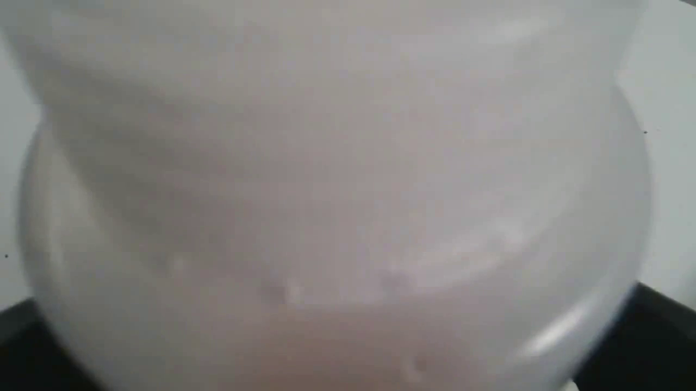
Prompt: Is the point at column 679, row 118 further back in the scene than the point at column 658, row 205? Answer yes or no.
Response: Yes.

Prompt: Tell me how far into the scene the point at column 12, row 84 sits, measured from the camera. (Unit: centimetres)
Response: About 28.6cm.

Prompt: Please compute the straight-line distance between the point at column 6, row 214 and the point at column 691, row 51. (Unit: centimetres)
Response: About 41.5cm.

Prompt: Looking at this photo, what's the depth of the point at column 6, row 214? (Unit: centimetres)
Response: About 22.1cm.

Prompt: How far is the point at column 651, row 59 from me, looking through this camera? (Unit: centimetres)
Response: About 31.9cm.

